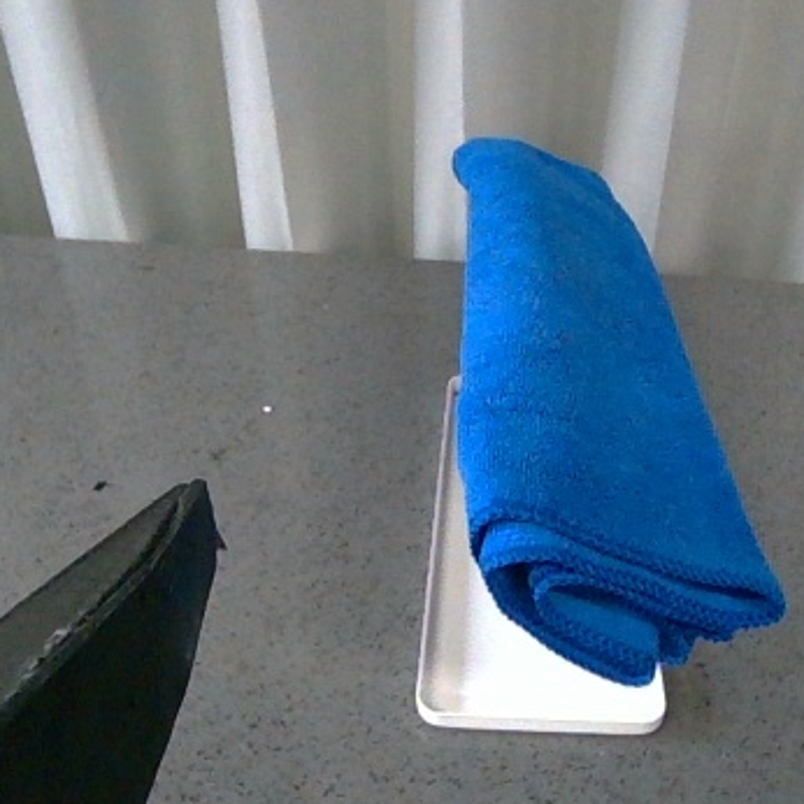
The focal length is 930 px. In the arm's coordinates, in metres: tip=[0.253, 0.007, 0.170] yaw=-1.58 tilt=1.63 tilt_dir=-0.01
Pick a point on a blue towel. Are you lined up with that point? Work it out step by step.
Blue towel: pixel (614, 540)
Where the gripper would land, going straight down: below the picture
Gap right in the picture ≈ 0.034 m
Gap up in the picture ≈ 0.158 m
Picture right, in the arm's axes = (cos(yaw), sin(yaw)) = (cos(-1.58), sin(-1.58)) = (-0.009, -1.000)
Picture up, in the arm's axes = (-sin(yaw), cos(yaw)) = (1.000, -0.009)
Move = gap right × picture right + gap up × picture up = 0.034 × (-0.009, -1.000) + 0.158 × (1.000, -0.009) = (0.158, -0.035) m
Goal = tip + move = (0.253, 0.007) + (0.158, -0.035) = (0.411, -0.028) m
Distance to move = √(0.158² + (-0.035)²) = 0.162 m
Lined up (within 0.02 m)? 0.162 ≥ 0.02, so no
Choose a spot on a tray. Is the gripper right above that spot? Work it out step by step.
Tray: pixel (489, 675)
Where the gripper would land, going straight down: below the picture
Gap right in the picture ≈ -0.005 m
Gap up in the picture ≈ 0.216 m
Picture right, in the arm's axes = (cos(yaw), sin(yaw)) = (cos(-1.58), sin(-1.58)) = (-0.009, -1.000)
Picture up, in the arm's axes = (-sin(yaw), cos(yaw)) = (1.000, -0.009)
Move = gap right × picture right + gap up × picture up = -0.005 × (-0.009, -1.000) + 0.216 × (1.000, -0.009) = (0.216, 0.003) m
Goal = tip + move = (0.253, 0.007) + (0.216, 0.003) = (0.469, 0.010) m
Distance to move = √(0.216² + 0.003²) = 0.216 m
Lined up (within 0.02 m)? 0.216 ≥ 0.02, so no
